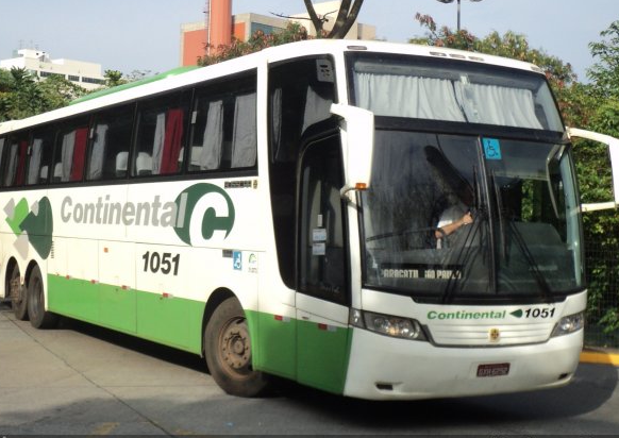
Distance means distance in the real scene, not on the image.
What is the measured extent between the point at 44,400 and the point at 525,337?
184 inches

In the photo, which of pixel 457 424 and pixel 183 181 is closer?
pixel 457 424

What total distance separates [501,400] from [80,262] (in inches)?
259

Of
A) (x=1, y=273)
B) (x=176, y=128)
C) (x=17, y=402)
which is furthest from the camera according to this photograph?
(x=1, y=273)

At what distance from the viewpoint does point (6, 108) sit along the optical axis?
43.9 meters

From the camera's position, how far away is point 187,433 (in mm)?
8198

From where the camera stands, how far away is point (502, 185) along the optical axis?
8379mm

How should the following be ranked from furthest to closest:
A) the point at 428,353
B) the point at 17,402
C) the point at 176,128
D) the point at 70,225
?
the point at 70,225, the point at 176,128, the point at 17,402, the point at 428,353

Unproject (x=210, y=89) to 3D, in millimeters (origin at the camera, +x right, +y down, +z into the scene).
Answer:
(-1092, -1420, 10664)

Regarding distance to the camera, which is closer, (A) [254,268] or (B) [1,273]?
(A) [254,268]

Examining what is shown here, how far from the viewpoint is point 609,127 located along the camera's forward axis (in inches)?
568

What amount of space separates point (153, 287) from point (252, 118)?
2.93 metres

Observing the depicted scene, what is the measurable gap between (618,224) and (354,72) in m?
7.35

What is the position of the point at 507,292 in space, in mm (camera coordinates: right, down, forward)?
(1679, 626, 8221)

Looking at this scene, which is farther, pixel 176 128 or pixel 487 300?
pixel 176 128

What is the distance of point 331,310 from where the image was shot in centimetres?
828

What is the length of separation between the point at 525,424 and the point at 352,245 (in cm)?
244

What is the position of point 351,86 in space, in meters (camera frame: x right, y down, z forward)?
(0.36, -1.14, 8.35)

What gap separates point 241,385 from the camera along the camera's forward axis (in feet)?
32.2

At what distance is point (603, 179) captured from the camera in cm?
1428

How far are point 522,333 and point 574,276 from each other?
2.79ft

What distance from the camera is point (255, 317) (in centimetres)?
942

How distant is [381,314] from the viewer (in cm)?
792
